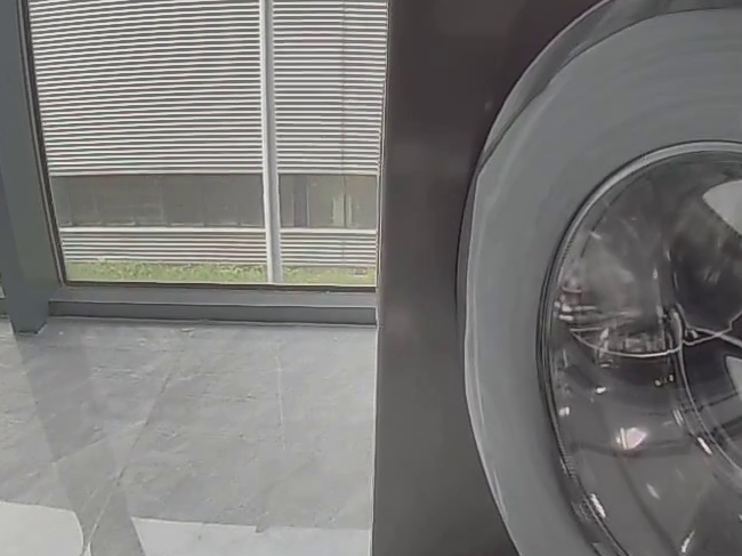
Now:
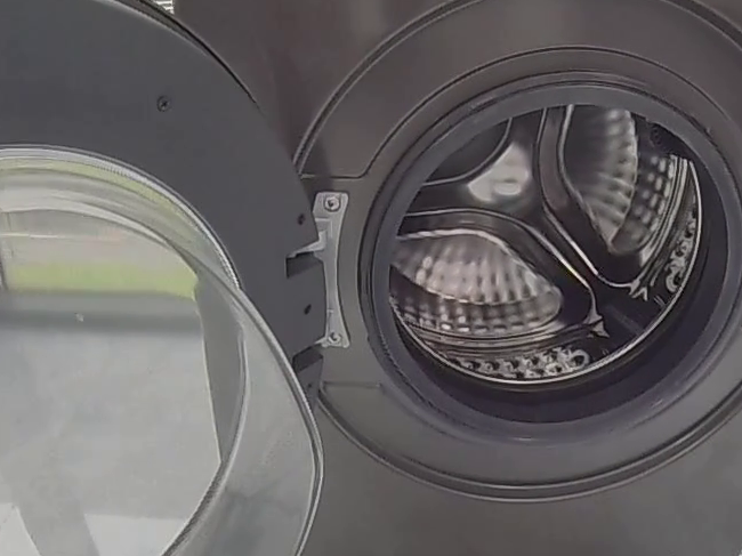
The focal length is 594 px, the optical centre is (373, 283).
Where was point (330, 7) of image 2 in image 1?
[534, 18]
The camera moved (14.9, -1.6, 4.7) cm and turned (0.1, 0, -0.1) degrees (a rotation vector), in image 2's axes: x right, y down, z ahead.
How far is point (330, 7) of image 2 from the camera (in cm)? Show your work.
Match in image 1: (534, 18)
Lens distortion: too large to triangulate
Estimated depth ~ 36.9 cm
